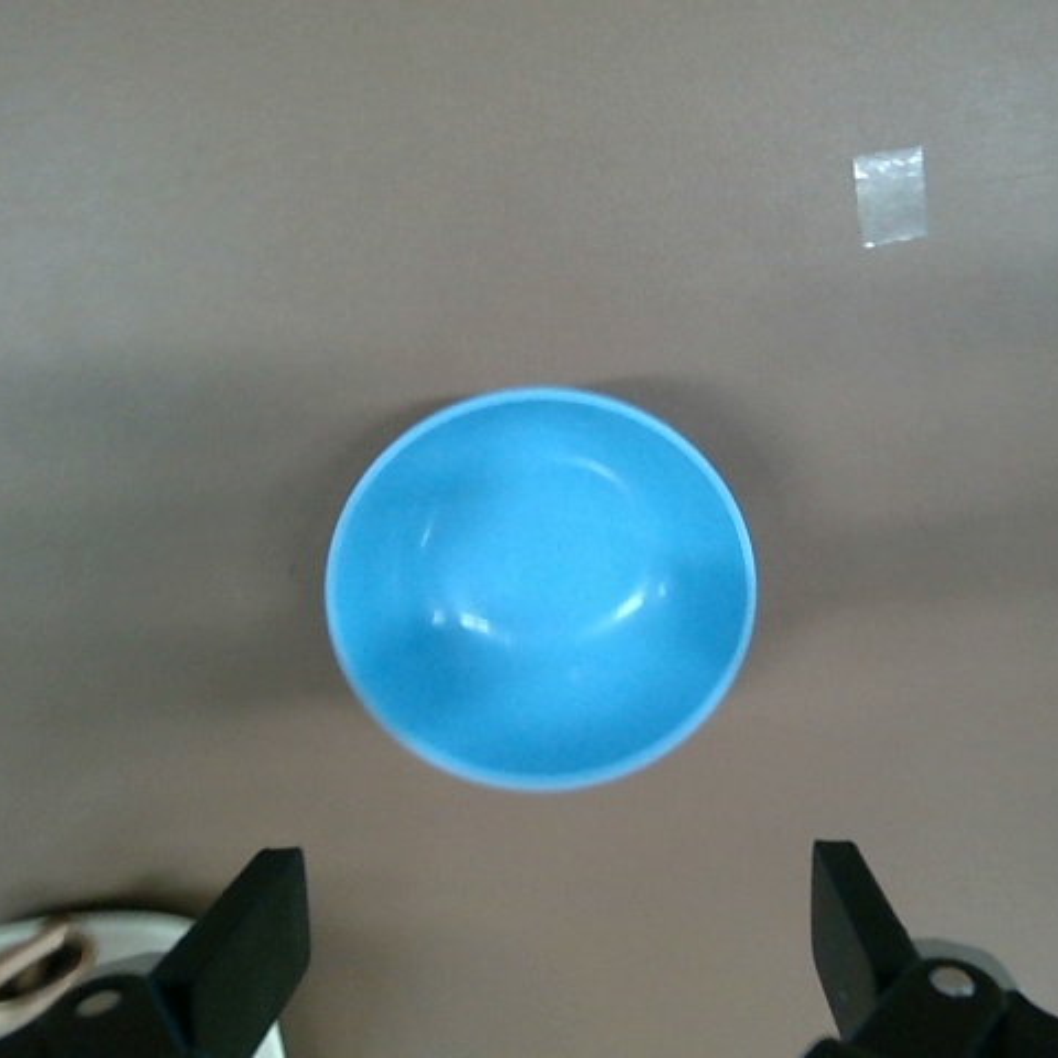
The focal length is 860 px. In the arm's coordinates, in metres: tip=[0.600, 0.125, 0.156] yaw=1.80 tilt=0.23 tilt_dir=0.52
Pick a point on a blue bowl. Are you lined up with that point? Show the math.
Blue bowl: pixel (545, 578)
Going straight down, the gripper lands at: (558, 573)
Offset right in the image: about -0.006 m
Offset up in the image: about -0.002 m
Image right, in the arm's axes = (cos(yaw), sin(yaw)) = (cos(1.80), sin(1.80)) = (-0.227, 0.974)
Image up, in the arm's axes = (-sin(yaw), cos(yaw)) = (-0.974, -0.227)
Move = offset right * image right + offset up * image up = -0.006 * (-0.227, 0.974) + (-0.002) * (-0.974, -0.227) = (0.003, -0.005) m
Target = tip + move = (0.600, 0.125) + (0.003, -0.005) = (0.603, 0.120) m
Distance to move = sqrt(0.003^2 + (-0.005)^2) = 0.006 m
Lined up (within 0.02 m)? 0.006 < 0.02, so yes
